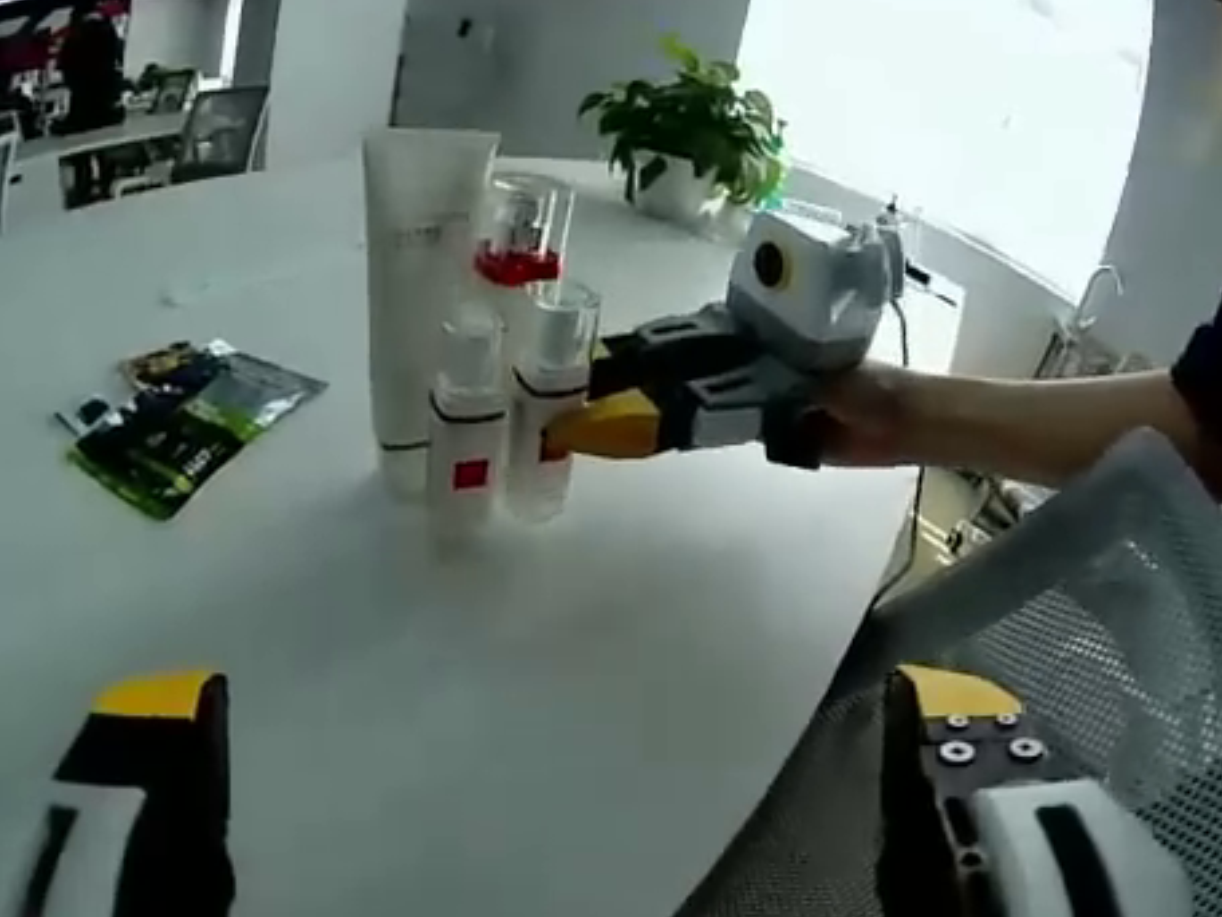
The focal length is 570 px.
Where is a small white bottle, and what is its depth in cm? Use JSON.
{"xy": [561, 309], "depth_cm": 22.6}
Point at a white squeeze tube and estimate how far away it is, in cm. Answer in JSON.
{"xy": [430, 175], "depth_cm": 21.5}
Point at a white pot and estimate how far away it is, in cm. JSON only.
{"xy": [679, 197], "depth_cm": 98.3}
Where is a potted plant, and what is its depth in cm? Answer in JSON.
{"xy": [692, 135], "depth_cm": 91.1}
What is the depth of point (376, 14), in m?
2.28
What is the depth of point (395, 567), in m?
0.26
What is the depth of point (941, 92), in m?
1.62
